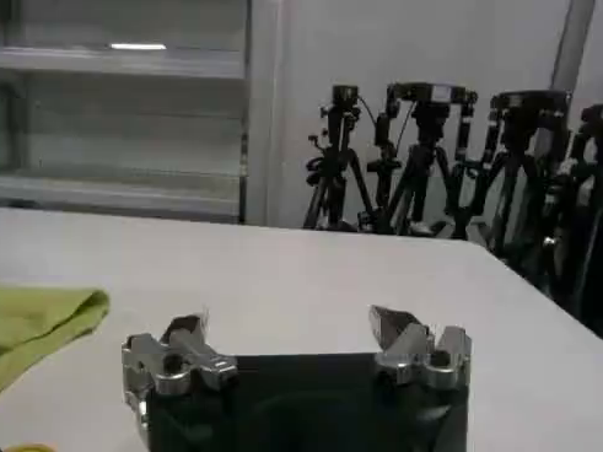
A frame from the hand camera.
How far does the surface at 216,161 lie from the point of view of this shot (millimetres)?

1468 millimetres

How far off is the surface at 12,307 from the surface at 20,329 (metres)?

0.046 metres

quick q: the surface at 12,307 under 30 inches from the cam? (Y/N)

Y

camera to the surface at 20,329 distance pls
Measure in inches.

13.3 inches

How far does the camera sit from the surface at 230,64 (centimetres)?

106.4 centimetres

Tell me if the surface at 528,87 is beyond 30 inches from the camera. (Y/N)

Y

